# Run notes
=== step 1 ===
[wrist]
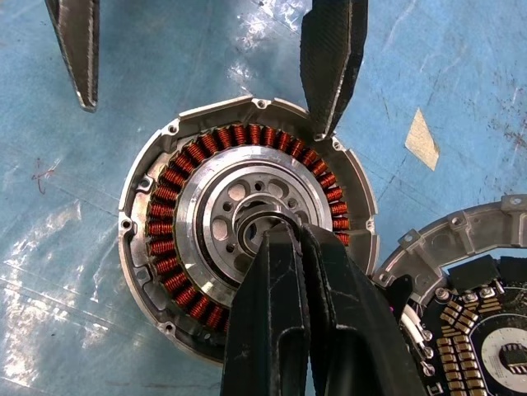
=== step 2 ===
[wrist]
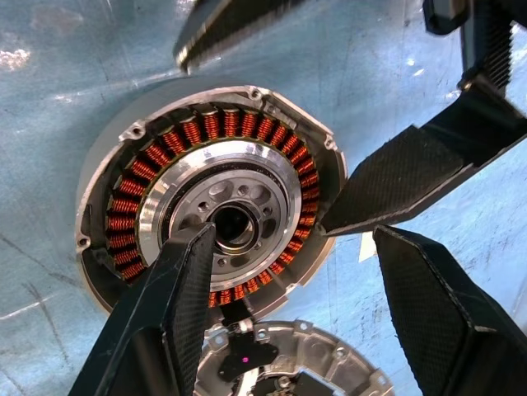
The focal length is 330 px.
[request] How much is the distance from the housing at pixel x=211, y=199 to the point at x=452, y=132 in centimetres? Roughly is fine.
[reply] 8
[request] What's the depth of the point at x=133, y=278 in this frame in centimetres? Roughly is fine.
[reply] 10
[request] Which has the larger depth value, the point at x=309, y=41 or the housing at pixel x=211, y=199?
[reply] point at x=309, y=41
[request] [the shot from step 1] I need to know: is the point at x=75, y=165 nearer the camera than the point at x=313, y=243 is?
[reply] No
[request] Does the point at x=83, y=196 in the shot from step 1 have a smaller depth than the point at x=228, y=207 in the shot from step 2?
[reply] No
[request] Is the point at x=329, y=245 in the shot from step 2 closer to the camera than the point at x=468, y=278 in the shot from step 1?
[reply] No
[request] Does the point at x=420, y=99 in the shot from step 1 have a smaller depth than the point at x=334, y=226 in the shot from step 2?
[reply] No
